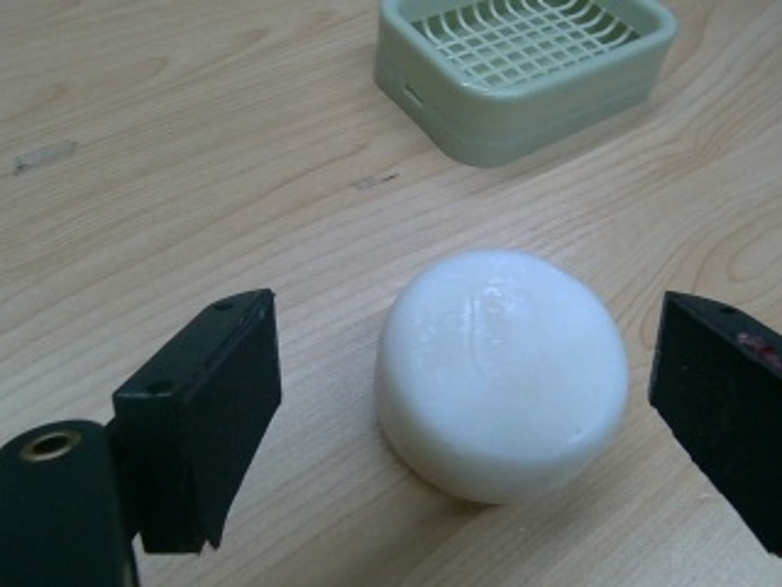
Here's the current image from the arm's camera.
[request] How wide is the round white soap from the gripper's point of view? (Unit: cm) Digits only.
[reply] 6.2
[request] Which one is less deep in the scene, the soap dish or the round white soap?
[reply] round white soap
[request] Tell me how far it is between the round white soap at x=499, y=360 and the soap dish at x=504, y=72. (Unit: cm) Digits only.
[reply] 15.2
